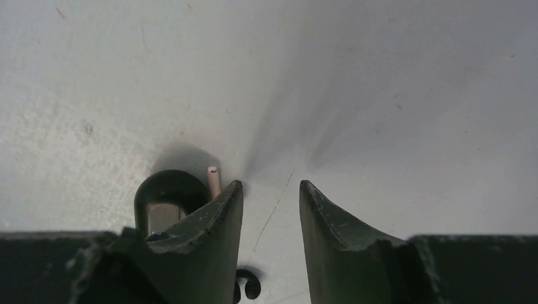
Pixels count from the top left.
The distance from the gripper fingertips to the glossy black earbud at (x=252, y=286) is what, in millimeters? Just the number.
83

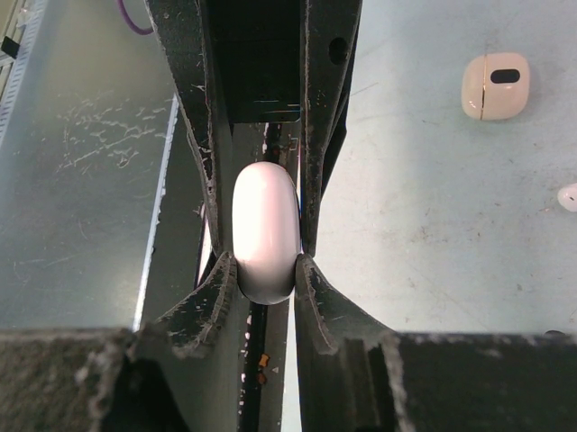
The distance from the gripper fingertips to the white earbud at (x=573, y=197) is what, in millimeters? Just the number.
228

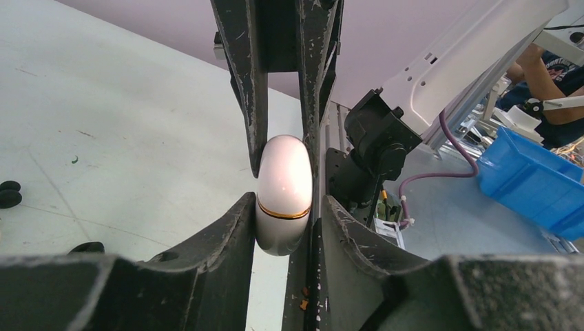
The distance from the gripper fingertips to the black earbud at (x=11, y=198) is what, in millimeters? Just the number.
260

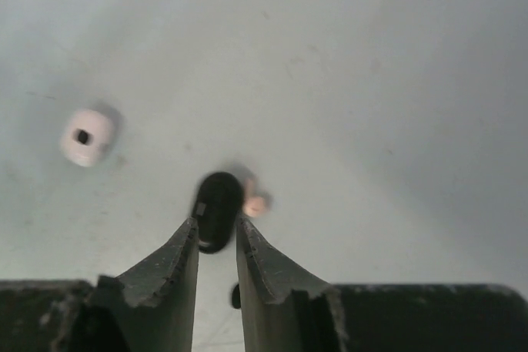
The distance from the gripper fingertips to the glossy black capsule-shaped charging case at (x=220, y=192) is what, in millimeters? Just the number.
112

